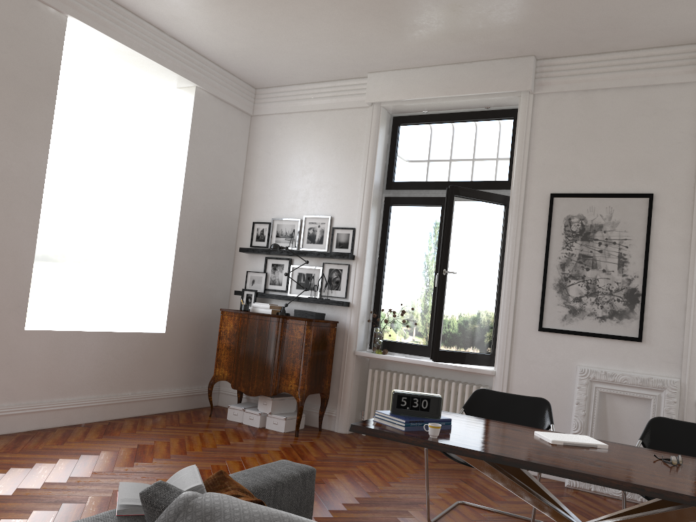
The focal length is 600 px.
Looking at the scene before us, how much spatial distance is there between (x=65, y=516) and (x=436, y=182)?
15.6 feet

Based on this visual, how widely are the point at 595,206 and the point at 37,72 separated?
5067 mm

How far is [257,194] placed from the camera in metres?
7.47

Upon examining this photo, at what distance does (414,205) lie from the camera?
676 cm

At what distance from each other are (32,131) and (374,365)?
414 cm

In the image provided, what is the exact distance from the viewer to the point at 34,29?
16.6 ft

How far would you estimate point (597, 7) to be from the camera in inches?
193

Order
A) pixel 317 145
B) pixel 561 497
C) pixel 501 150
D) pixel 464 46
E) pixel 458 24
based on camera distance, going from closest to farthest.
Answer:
pixel 561 497 < pixel 458 24 < pixel 464 46 < pixel 501 150 < pixel 317 145

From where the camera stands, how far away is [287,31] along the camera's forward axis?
19.4 feet

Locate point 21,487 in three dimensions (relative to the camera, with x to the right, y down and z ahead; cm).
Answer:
(-208, 136, 383)

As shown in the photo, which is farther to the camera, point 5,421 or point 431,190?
point 431,190

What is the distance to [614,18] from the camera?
5034 millimetres

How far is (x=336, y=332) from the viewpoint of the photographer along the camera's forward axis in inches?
262

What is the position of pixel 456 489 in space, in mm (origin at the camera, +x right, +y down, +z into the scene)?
(872, 1734, 4849)

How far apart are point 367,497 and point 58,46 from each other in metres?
4.59

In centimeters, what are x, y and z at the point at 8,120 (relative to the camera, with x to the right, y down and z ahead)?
(-278, -126, 493)

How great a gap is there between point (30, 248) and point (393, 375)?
372 cm

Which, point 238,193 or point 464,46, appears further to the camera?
point 238,193

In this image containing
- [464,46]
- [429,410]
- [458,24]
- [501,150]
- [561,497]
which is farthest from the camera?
[501,150]

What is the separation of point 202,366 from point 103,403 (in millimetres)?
1417

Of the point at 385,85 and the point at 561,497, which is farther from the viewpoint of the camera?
the point at 385,85

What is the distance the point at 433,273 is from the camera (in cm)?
657

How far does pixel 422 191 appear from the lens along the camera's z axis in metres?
6.72
